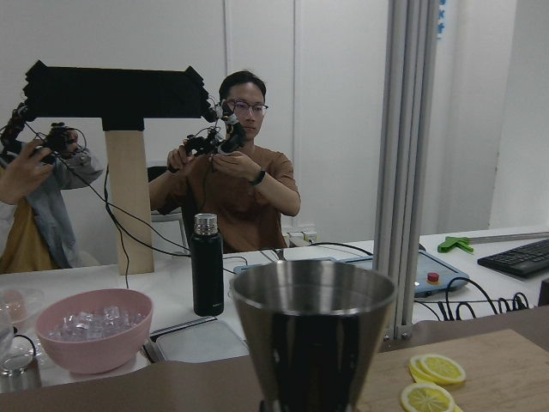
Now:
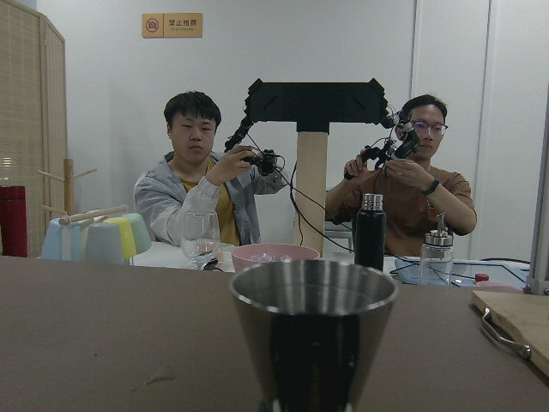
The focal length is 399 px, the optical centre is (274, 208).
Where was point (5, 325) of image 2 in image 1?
out of view
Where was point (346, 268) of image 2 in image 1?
moved
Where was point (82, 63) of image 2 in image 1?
out of view
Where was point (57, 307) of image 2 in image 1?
out of view
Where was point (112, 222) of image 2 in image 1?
out of view
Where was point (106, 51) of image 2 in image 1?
out of view
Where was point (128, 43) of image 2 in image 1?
out of view
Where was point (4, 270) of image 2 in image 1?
out of view
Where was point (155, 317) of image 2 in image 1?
out of view
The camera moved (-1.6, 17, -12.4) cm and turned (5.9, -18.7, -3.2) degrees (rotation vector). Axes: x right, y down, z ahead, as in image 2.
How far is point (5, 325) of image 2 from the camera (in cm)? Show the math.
Same point in image 1: out of view, so can't triangulate
Depth by eye: about 44.5 cm
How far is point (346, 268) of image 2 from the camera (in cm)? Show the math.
Same point in image 1: it moved, so can't triangulate
Depth by eye: about 25.5 cm
